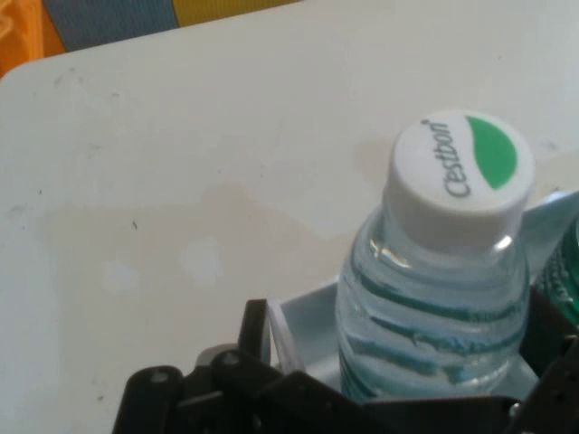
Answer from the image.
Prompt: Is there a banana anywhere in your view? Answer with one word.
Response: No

Prompt: Pixel (x=171, y=217) and the bottle near (x=435, y=297): which is further from the camera? Answer in JSON.
Response: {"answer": "pixel (x=171, y=217)"}

Prompt: Is the separation between pixel (x=18, y=201) and the camera under 30 centimetres? Answer in JSON.
Response: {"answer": false}

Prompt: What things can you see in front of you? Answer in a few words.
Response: Capped water bottle, pale stained surface, black gripper parts, grey tray-like object, part of a green object

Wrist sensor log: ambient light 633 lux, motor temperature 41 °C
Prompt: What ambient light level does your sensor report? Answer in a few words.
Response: 633 lux

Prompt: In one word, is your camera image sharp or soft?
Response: Soft

Prompt: Find the distance between pixel (x=109, y=209) and the bottle near (x=435, y=297). Measure in centimetres. Answer in JSON.
Response: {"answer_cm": 26}

Prompt: How far is pixel (x=109, y=209) from me, looking through this camera in centimetres? Answer in JSON.
Response: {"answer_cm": 36}

